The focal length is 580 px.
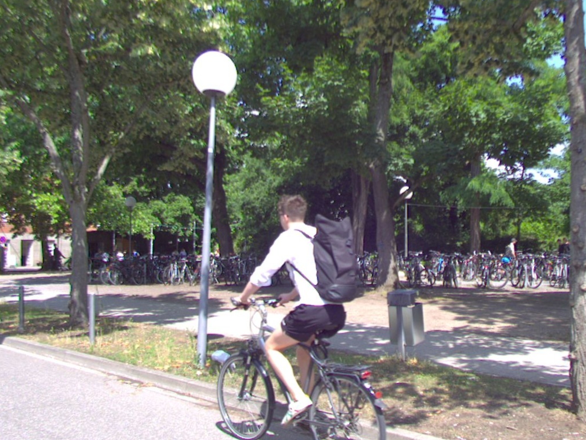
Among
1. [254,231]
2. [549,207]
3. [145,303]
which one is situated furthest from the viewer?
[254,231]

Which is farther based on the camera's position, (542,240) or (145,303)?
(542,240)

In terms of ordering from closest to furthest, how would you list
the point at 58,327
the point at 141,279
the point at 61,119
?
the point at 58,327 → the point at 61,119 → the point at 141,279

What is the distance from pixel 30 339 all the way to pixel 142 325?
213 centimetres

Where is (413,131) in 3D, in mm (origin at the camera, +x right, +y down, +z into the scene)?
(6698, -4723, 31603)

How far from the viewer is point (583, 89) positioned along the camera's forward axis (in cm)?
452

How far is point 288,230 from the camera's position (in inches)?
1551

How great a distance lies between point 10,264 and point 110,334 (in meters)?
49.1

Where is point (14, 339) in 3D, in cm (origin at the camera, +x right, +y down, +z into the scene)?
(-481, 202, 1033)

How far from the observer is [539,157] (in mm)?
13842

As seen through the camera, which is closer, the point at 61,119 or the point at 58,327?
the point at 58,327

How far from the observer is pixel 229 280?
2061 centimetres

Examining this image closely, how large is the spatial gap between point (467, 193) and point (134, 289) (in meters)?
18.0

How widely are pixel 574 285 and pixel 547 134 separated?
30.2ft

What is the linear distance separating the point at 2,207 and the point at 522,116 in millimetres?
35135

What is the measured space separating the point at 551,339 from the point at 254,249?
33017 mm

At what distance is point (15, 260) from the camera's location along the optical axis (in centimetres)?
5552

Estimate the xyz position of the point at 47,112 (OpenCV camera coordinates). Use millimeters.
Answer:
(-5358, -2277, 13152)

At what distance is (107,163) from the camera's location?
13775 mm

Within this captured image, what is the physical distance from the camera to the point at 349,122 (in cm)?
1259

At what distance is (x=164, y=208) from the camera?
43.8 metres

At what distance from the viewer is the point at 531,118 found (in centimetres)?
1220

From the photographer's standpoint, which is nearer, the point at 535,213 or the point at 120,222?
the point at 535,213
